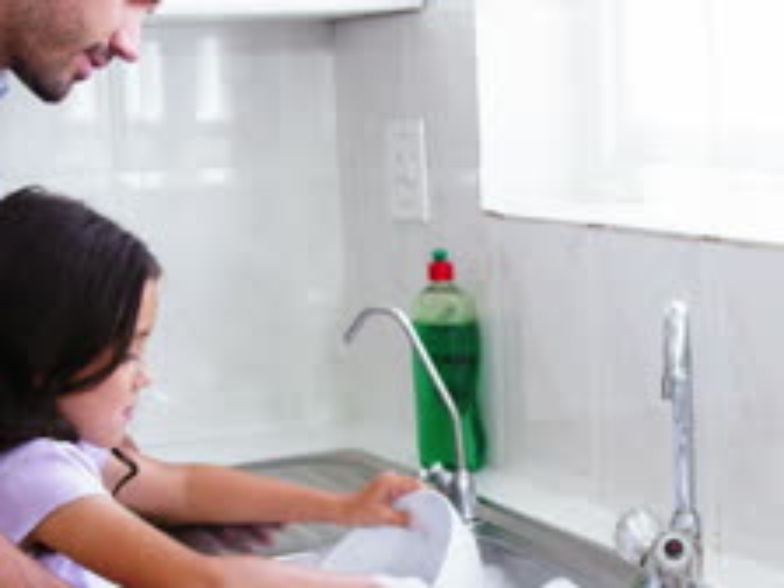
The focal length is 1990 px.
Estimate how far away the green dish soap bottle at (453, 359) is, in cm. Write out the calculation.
Opposite edges: (439, 248), (452, 465)
Real size ≈ 24.2 cm
Apparent size = √((452 − 439)² + (465 − 248)²) = 217 px
Distance from the camera = focal length × real size ÷ apparent size = 1990 × 24.2 ÷ 217 = 221.9 cm
